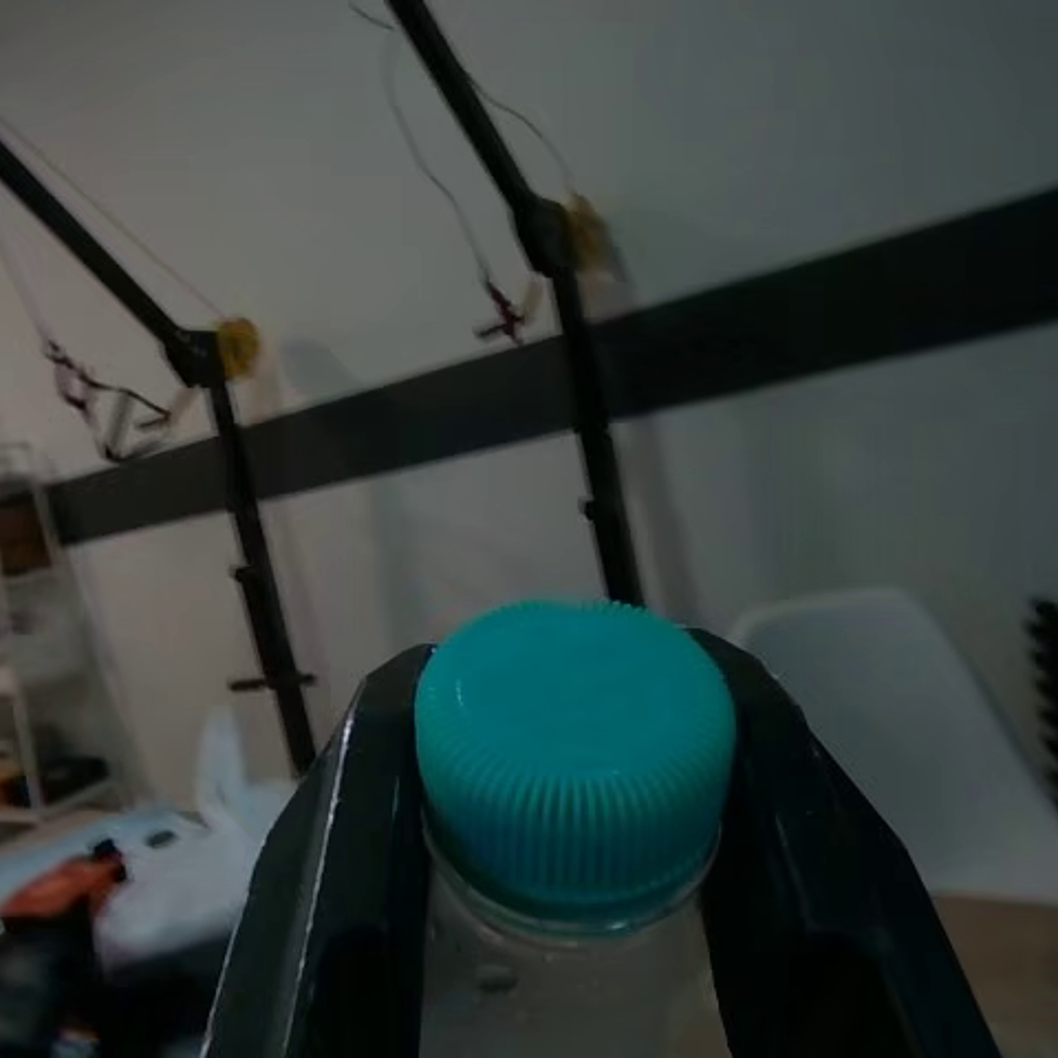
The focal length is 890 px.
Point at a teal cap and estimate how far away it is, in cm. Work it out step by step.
Position in the image: (576, 721)
Edges: (554, 919), (587, 603)
Apparent size = sqrt((587 - 554)**2 + (919 - 603)**2) = 318 px
True size ~ 2.6 cm
Distance from the camera = focal length * true size / apparent size = 890 * 2.6 / 318 = 7.3 cm
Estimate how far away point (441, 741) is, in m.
0.07
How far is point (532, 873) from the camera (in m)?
0.08
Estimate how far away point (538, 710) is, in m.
0.07
